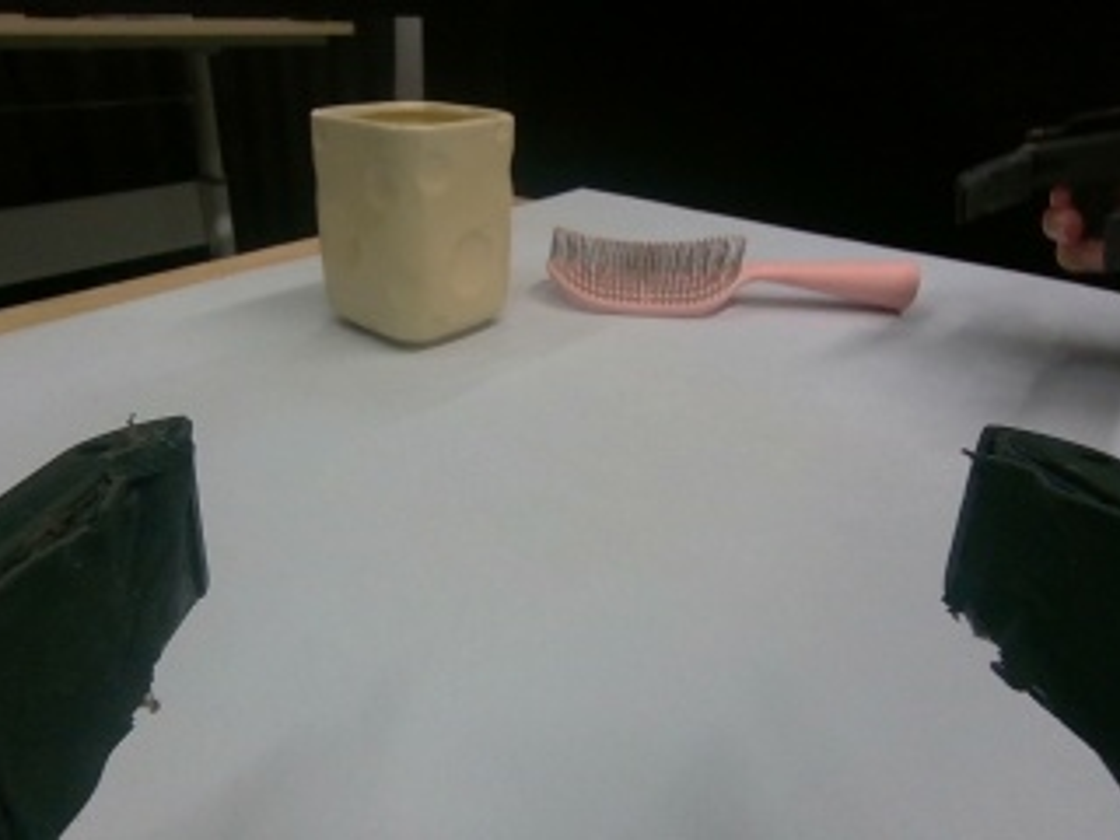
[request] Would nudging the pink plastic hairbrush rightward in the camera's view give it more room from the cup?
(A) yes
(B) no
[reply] (A)
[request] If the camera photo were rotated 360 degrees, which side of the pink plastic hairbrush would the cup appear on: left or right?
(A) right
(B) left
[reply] (B)
